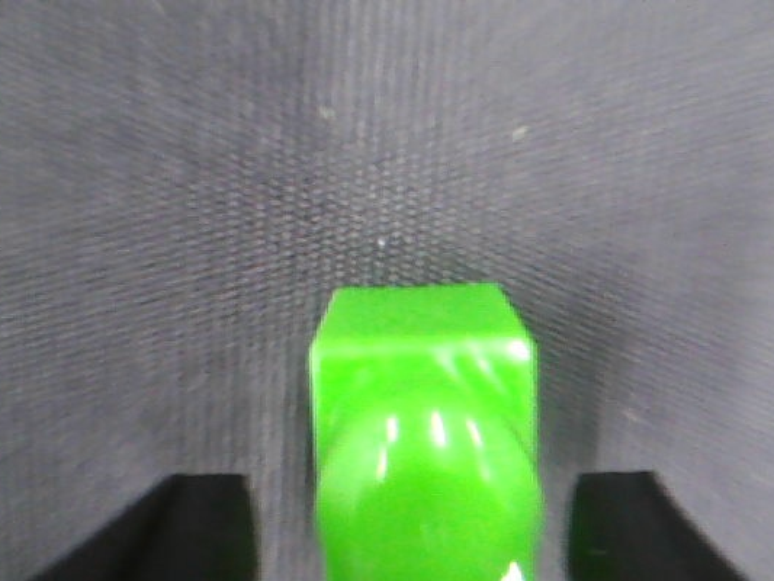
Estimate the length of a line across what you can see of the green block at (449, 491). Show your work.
Real size: about 3.0 cm
Endpoints: (317, 497), (538, 488)
Apparent size = sqrt((538 - 317)^2 + (497 - 488)^2) = 221 px
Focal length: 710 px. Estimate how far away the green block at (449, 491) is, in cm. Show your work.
Depth = focal length * real size / apparent size = 710 * 3.0 / 221 = 9.6 cm
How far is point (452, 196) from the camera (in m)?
0.128
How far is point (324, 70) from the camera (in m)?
0.123
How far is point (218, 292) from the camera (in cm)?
13.2
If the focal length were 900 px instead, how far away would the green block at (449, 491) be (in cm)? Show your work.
Depth = focal length * real size / apparent size = 900 * 3.0 / 221 = 12.2 cm
